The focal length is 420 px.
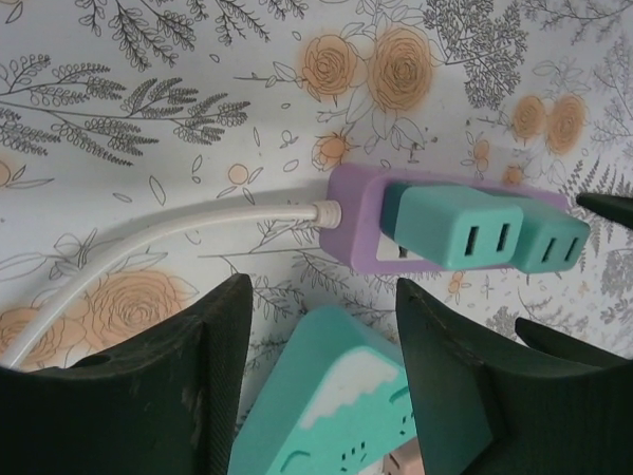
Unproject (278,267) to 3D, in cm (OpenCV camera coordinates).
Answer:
(-1.9, 1.5, 21.1)

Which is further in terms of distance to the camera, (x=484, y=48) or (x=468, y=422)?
(x=484, y=48)

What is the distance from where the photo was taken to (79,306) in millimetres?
173

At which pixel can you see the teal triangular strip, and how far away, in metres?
(334, 399), 0.194 metres

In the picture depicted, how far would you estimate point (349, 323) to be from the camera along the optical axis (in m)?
0.195

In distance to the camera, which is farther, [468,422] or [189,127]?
[189,127]

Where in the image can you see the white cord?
(175,226)

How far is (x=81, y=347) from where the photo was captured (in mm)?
179

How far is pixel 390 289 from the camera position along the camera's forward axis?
0.252 m

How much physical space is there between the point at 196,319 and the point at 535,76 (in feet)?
0.834

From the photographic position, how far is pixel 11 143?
0.145 metres

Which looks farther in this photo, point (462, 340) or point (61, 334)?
point (61, 334)

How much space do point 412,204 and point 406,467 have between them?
201mm

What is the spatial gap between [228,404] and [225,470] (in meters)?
0.018

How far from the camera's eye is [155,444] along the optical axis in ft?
0.225

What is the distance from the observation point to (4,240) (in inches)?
6.02

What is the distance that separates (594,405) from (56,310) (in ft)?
0.580

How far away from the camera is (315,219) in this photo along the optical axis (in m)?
0.200

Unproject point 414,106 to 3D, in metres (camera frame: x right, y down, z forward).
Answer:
(0.052, -0.070, 0.218)
